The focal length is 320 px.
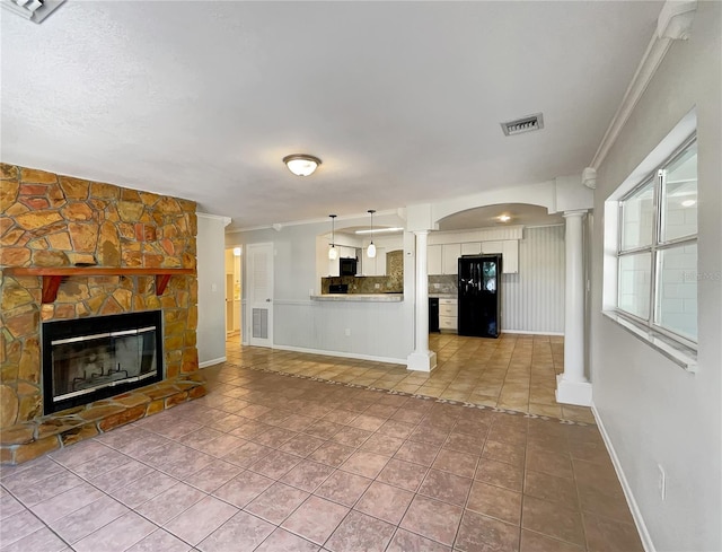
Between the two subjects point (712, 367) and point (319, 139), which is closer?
point (712, 367)

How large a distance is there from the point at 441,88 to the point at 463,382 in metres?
3.49

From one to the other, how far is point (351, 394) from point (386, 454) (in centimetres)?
134

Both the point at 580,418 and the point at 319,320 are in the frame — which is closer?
the point at 580,418

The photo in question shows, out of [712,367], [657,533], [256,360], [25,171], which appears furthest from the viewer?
[256,360]

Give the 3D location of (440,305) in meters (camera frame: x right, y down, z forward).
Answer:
(1.93, 0.71, 7.87)

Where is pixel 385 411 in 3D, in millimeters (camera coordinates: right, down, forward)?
(247, 1378, 3297)

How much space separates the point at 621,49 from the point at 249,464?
128 inches

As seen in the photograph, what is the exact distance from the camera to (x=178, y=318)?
4207mm

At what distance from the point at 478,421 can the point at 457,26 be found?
3.02 metres

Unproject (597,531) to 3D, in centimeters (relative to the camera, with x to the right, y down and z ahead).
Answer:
(126, 136, 172)

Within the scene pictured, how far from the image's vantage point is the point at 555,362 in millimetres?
5035

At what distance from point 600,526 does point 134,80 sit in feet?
11.2

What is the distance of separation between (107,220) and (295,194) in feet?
6.66

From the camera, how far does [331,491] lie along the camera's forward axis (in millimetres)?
2059

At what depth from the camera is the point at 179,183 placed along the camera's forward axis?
3.50 m

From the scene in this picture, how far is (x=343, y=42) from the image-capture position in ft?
4.62

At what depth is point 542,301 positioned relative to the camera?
7.19m

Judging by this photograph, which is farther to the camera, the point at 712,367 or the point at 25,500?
the point at 25,500

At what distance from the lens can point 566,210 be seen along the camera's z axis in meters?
3.41

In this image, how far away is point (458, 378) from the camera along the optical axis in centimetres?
431

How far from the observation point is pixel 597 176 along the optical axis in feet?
9.59

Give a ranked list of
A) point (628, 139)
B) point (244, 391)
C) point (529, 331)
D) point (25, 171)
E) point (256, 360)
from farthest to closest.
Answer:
point (529, 331) > point (256, 360) > point (244, 391) > point (25, 171) > point (628, 139)
